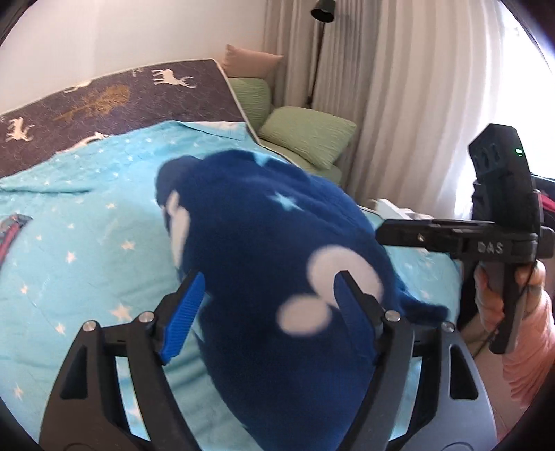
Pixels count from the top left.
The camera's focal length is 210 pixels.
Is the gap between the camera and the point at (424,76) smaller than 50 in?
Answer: Yes.
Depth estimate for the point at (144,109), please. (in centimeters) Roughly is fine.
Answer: Around 78 cm.
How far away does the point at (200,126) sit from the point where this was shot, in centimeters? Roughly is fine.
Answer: Around 87 cm.
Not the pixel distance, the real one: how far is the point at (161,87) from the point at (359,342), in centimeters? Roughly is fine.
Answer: Around 121 cm.
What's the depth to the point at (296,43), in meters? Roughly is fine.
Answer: Around 0.99 m.
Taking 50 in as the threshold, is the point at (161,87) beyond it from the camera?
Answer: No.
